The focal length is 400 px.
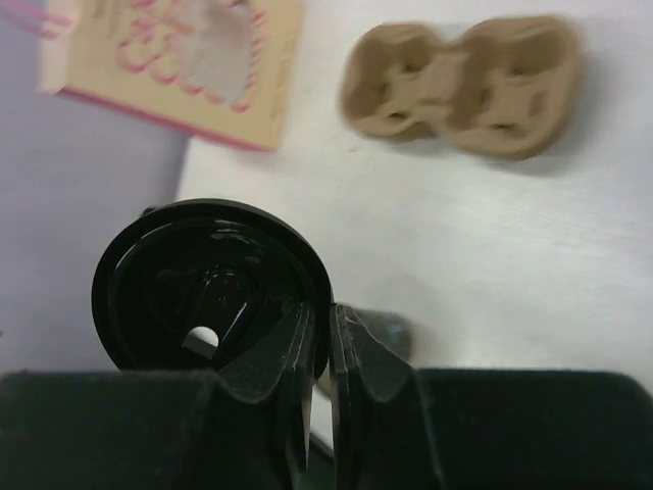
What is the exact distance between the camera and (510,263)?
35.8 centimetres

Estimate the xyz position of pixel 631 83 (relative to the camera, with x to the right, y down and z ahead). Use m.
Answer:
(0.238, -0.125, 0.309)

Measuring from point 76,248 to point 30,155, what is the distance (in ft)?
0.56

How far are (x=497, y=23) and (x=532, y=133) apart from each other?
9.5 cm

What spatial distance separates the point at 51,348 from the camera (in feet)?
2.37

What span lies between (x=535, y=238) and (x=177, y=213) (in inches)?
12.29

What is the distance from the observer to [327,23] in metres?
0.53

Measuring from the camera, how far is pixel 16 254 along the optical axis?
643 mm

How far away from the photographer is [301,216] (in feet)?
1.77

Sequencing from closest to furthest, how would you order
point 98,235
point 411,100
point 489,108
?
point 489,108 < point 411,100 < point 98,235

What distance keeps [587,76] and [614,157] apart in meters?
0.07

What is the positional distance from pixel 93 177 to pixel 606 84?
72.6 centimetres

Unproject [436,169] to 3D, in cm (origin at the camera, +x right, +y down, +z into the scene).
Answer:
(11.5, -7.6, 41.3)

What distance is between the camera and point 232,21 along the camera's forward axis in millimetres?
497

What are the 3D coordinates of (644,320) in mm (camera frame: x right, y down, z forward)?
(236, 56, 293)

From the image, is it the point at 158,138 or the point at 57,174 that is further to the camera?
the point at 158,138

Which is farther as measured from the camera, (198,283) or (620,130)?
(620,130)

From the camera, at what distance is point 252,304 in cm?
15.7

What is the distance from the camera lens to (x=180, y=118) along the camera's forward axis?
18.58 inches

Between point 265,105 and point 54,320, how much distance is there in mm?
541

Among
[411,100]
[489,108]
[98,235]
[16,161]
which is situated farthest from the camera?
[98,235]

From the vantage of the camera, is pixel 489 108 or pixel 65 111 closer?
pixel 489 108

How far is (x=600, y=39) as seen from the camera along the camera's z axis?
0.32m
